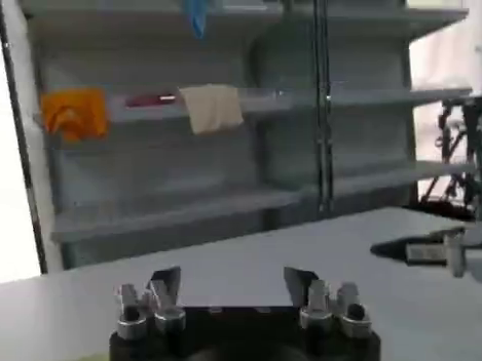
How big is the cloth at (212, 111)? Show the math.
Real span ≈ 15.8 cm
Endpoints: (207, 85), (216, 130)
Span in the image = √((216 − 207)² + (130 − 85)²) = 46 px
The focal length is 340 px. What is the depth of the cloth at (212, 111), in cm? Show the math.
Depth = focal length × real span / span in the image = 340 × 15.8 / 46 = 116.8 cm
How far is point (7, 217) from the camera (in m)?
1.543
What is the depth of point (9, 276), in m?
1.572
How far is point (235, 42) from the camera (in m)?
1.535
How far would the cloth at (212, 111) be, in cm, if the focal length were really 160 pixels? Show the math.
Depth = focal length × real span / span in the image = 160 × 15.8 / 46 = 55.0 cm
